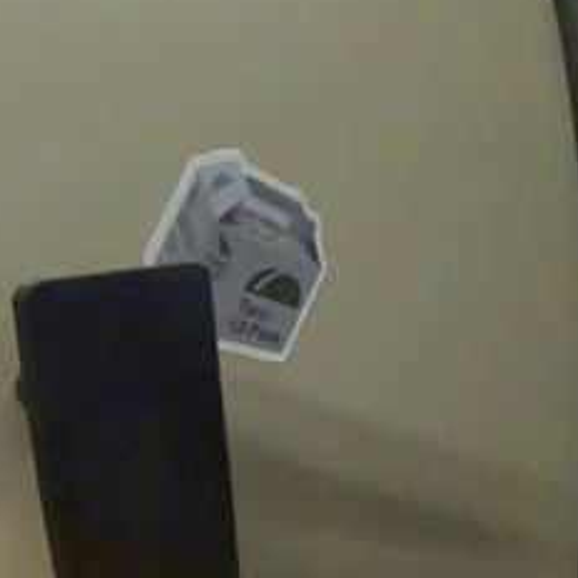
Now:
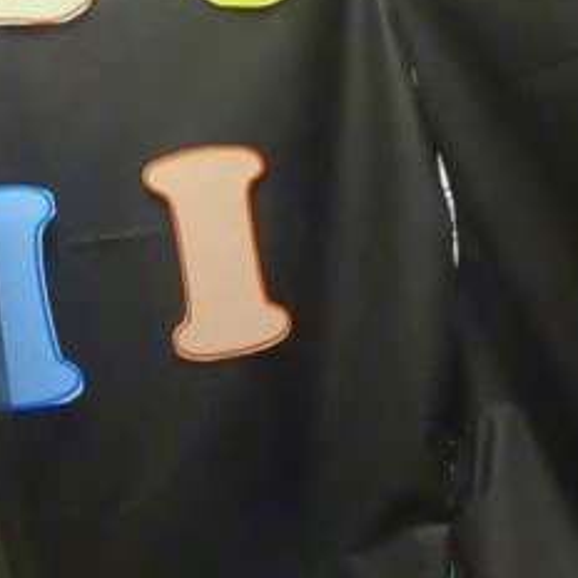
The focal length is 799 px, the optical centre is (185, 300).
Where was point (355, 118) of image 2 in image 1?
out of view
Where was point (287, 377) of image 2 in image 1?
out of view
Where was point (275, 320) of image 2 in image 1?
out of view
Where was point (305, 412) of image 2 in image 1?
out of view
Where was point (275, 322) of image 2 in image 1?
out of view
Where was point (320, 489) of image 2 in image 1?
out of view
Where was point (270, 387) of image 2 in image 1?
out of view
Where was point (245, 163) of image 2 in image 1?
out of view
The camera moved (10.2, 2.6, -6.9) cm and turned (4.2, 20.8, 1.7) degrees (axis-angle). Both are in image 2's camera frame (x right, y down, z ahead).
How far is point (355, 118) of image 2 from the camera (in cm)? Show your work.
Match in image 1: out of view, so can't triangulate
Estimated depth ≈ 53.5 cm
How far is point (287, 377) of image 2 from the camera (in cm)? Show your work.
Match in image 1: out of view, so can't triangulate
Estimated depth ≈ 53.6 cm
